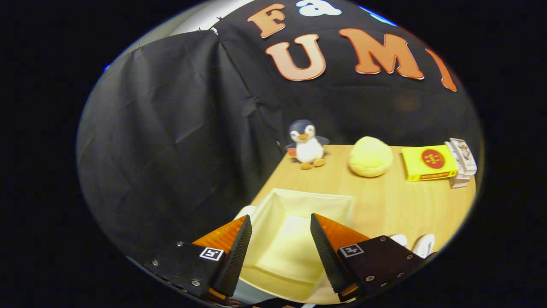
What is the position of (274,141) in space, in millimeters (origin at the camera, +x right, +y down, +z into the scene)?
(-23, -155, 1033)

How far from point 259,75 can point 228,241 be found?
914 mm

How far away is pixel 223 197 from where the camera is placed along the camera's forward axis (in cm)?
81.9

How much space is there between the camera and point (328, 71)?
51.7cm

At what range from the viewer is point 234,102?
789 mm

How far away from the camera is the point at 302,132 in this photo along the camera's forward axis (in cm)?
52.9

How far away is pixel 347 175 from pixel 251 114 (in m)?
0.72

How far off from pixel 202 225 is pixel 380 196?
0.93m

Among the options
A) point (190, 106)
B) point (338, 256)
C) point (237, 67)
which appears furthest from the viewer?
point (237, 67)

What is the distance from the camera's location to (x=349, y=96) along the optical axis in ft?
1.82

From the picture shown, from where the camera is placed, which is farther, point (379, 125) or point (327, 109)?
point (327, 109)

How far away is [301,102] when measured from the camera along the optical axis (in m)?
0.74

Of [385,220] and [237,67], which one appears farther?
[237,67]

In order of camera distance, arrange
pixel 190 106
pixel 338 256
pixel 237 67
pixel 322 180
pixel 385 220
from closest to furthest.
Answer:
pixel 338 256
pixel 385 220
pixel 322 180
pixel 190 106
pixel 237 67

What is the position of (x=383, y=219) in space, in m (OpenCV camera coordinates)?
(0.305, 0.199, 0.282)

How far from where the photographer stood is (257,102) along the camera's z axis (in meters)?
0.86

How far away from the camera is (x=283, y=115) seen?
87.7cm

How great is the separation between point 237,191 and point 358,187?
748 mm

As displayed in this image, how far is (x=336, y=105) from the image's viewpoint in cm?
63.2

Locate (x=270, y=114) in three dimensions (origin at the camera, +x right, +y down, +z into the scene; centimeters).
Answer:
(-5.3, -34.7, 90.6)

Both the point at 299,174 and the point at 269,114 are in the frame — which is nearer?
the point at 299,174

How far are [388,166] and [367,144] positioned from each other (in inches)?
4.70

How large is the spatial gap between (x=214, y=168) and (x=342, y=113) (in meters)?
0.79
